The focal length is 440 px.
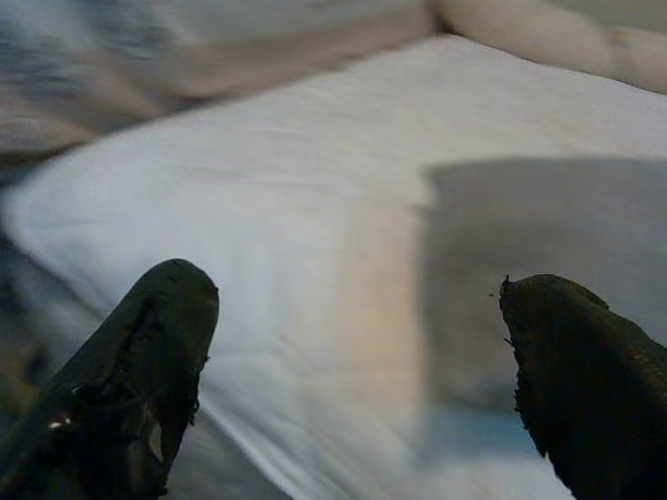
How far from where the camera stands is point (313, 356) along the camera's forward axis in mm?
307

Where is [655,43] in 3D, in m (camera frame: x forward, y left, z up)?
(0.935, -0.675, 0.434)

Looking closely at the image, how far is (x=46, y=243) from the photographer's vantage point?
14.13 inches

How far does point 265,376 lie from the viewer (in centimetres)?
30.3

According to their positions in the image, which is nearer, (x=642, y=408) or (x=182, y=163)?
(x=642, y=408)

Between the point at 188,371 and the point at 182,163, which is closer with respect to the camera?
the point at 188,371

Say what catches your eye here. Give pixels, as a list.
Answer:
- grey cloth (546, 263)

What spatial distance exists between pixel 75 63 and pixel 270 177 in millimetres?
310

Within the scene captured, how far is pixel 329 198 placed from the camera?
432 millimetres

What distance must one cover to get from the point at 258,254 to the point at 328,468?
0.168 metres

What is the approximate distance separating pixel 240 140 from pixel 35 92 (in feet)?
0.838

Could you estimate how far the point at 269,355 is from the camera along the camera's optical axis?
30.8 centimetres

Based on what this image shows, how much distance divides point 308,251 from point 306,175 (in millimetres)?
116

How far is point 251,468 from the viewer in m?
0.295

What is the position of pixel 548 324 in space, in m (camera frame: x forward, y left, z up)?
(0.087, -0.042, -0.015)

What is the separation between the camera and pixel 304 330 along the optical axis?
318 millimetres

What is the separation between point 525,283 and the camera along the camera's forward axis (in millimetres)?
98
